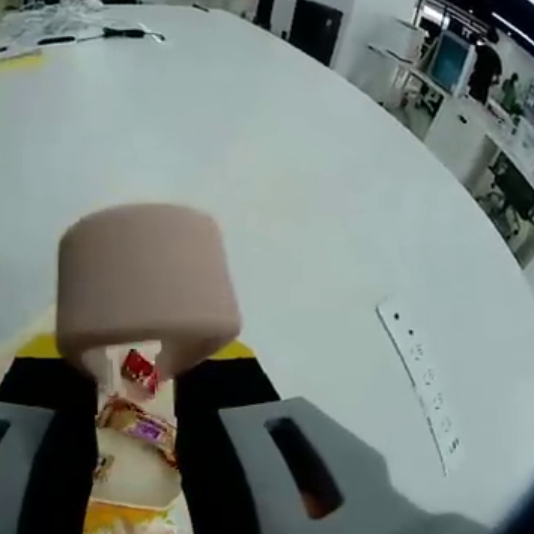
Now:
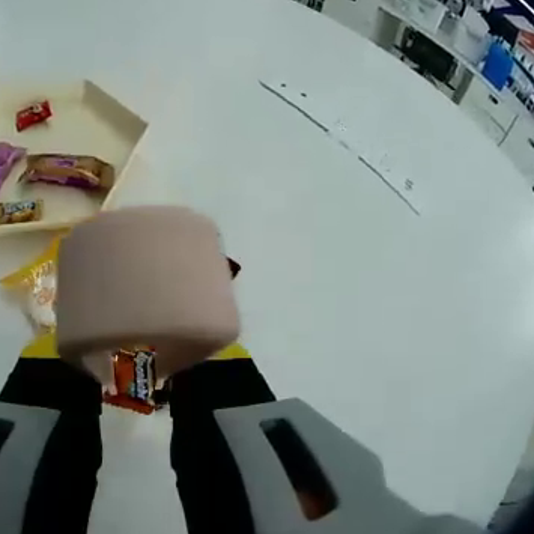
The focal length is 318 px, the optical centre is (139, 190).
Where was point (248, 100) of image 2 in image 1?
[358, 339]
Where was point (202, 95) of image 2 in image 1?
[315, 329]
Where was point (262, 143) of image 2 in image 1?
[350, 409]
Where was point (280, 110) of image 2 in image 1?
[383, 356]
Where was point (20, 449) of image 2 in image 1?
on the gripper
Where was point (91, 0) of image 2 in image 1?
[216, 107]
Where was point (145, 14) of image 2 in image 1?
[275, 153]
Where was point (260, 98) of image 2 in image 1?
[370, 336]
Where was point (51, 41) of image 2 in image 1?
[164, 177]
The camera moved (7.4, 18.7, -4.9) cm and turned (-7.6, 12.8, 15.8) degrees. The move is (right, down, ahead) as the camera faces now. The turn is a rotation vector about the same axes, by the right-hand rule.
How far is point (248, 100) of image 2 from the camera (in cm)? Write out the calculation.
In image 1: (358, 339)
Lens distortion: too large to triangulate
Estimated depth ≈ 39.3 cm
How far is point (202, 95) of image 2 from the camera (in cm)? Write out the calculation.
In image 1: (315, 329)
Lens distortion: too large to triangulate
Estimated depth ≈ 39.4 cm
